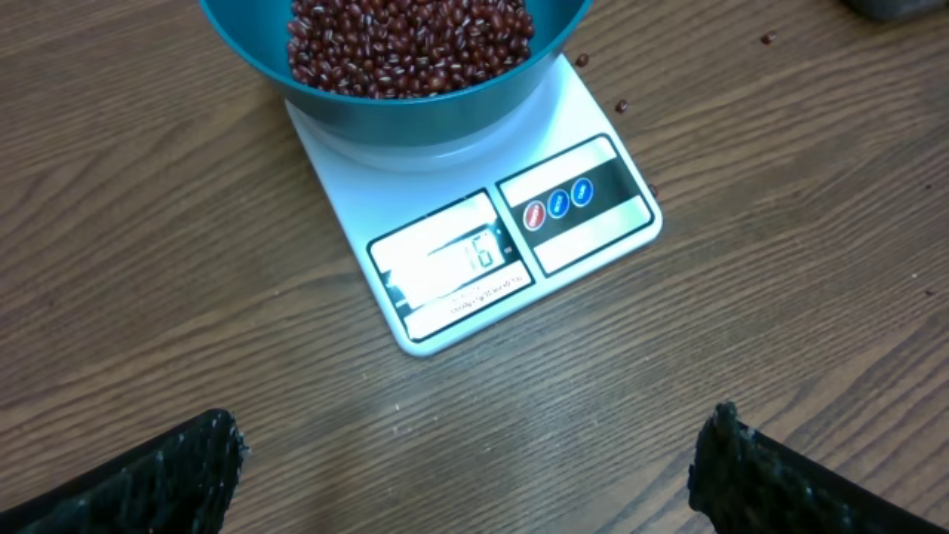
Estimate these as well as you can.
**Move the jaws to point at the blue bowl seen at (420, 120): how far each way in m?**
left by 0.021, up by 0.042

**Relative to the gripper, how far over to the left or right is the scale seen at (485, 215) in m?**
right by 0.005

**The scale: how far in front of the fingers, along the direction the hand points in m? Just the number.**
0.161

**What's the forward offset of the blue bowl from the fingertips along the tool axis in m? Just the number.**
0.120

